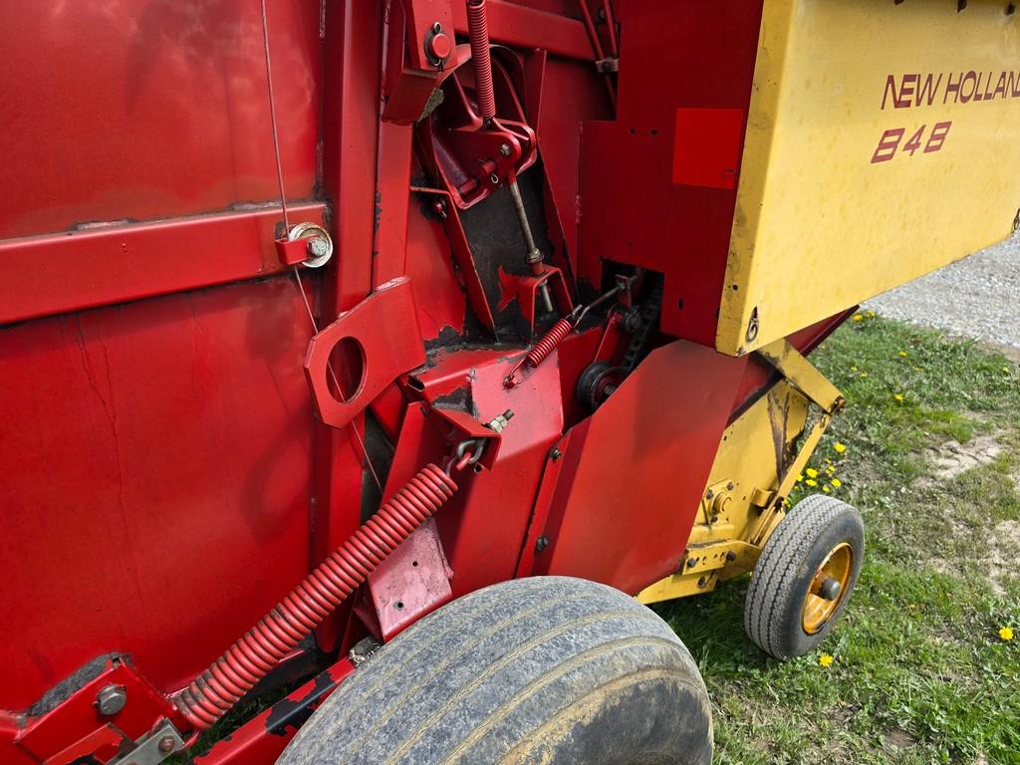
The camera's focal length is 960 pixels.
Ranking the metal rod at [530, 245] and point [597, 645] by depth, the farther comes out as the metal rod at [530, 245].
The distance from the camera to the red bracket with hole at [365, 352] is 5.2 feet.
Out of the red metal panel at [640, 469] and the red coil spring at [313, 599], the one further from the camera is the red metal panel.
